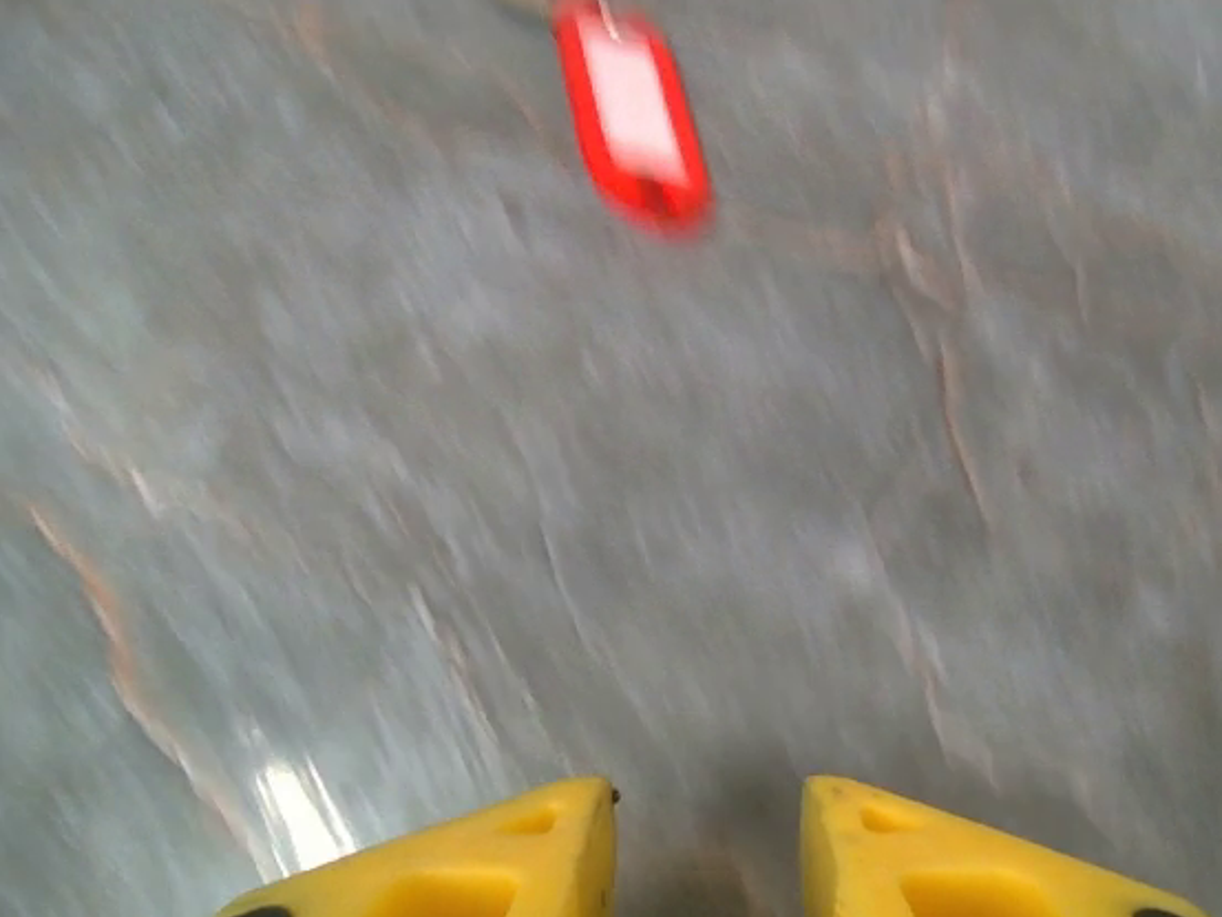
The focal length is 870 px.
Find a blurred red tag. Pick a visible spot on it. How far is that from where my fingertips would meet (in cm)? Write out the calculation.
Where the fingertips would meet: pixel (710, 817), depth ~ 9.3 cm
Blurred red tag: pixel (630, 107), depth ~ 14.6 cm
Forward = object depth - fingertip depth = 14.6 - 9.3 = 5.3 cm
Right of the fingertips ~ -1.3 cm
Down from the fingertips ~ -10.0 cm
Distance = sqrt(forward**2 + right**2 + down**2) = sqrt(5.3**2 + (-1.3)**2 + (-10.0)**2) = 11.4 cm
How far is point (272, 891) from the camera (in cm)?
6.7
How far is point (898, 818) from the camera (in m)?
0.080
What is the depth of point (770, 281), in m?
0.137
